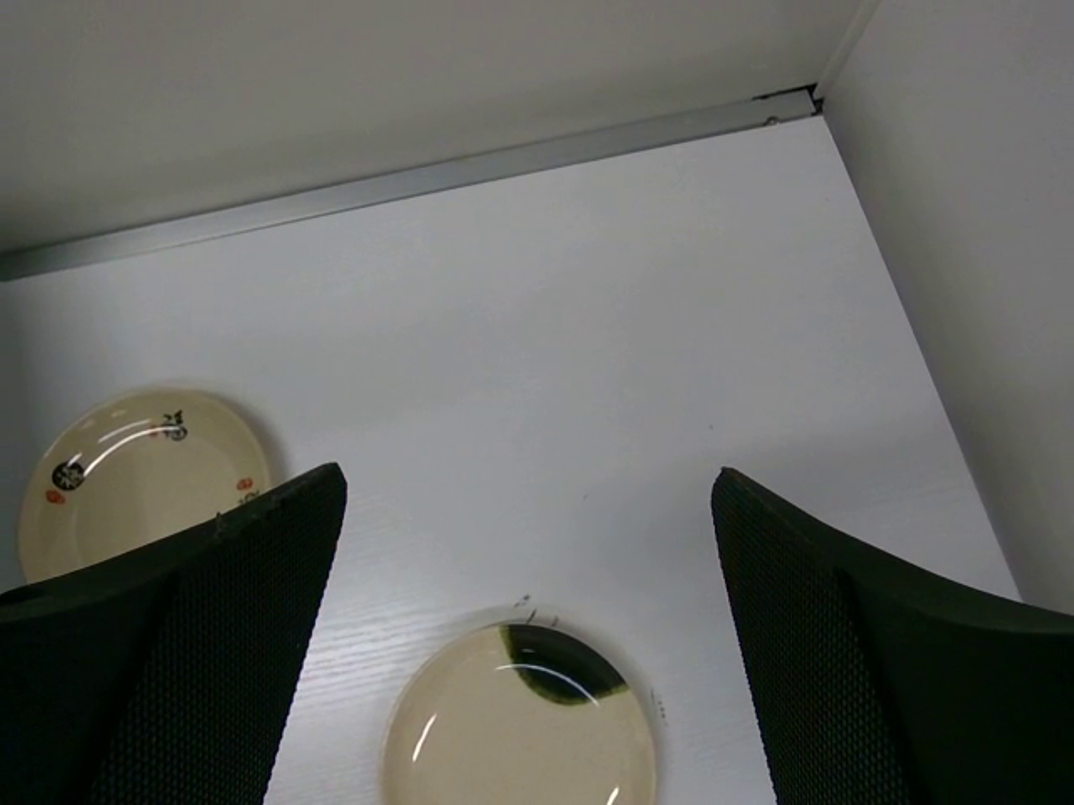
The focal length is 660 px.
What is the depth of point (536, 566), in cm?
39.9
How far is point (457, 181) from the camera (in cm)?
47.3
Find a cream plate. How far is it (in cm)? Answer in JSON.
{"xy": [161, 460], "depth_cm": 41.1}
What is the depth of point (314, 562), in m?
0.131
